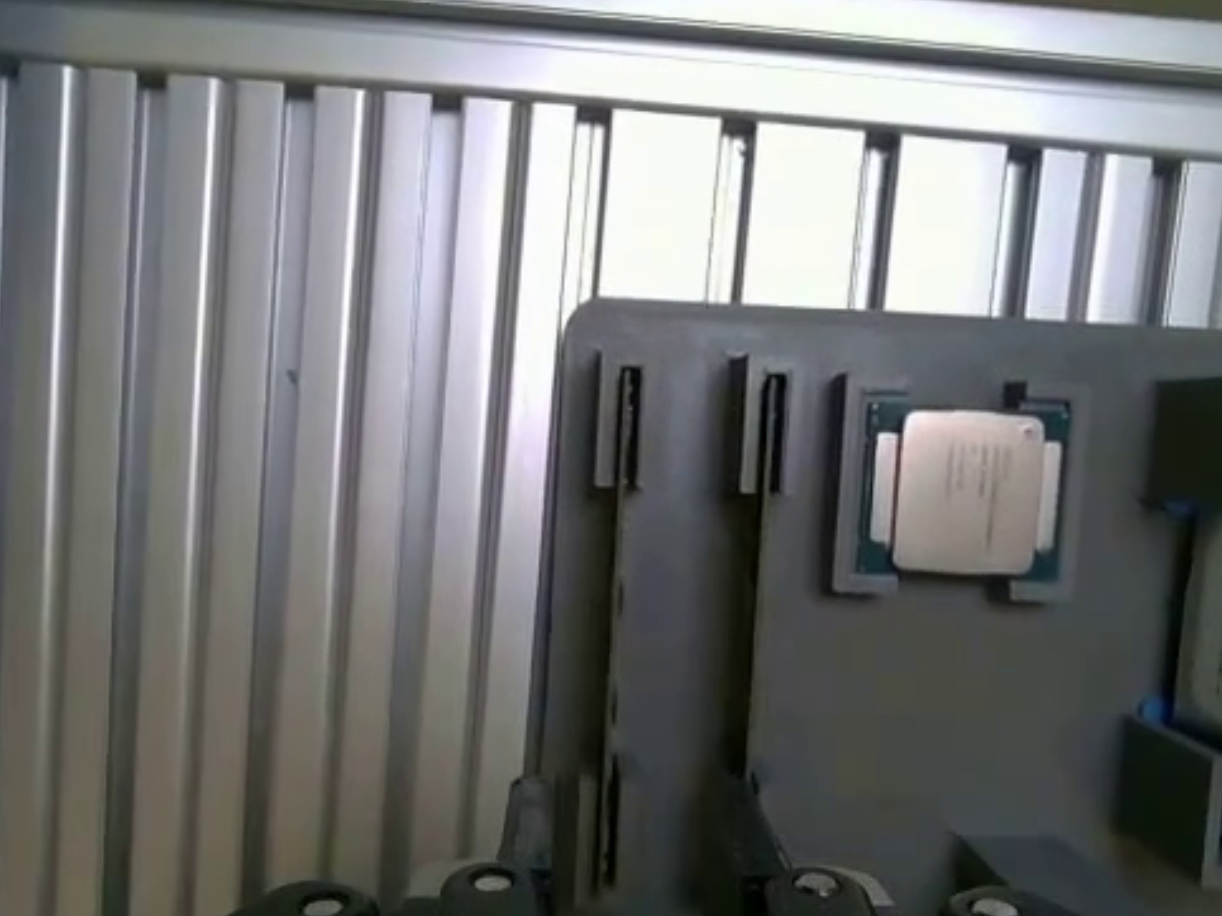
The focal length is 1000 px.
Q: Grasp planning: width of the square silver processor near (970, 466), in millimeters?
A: 39 millimeters
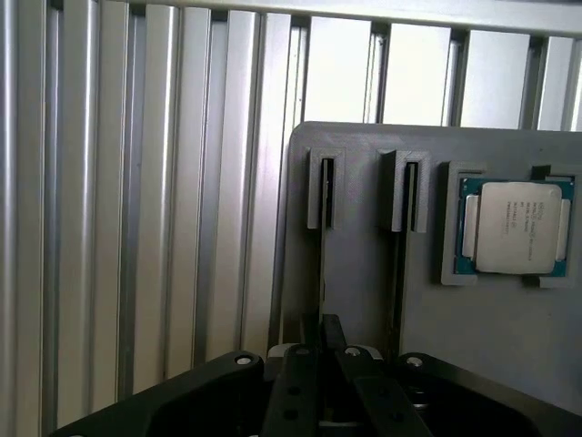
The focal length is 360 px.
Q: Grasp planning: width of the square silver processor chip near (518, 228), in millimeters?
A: 37 millimeters
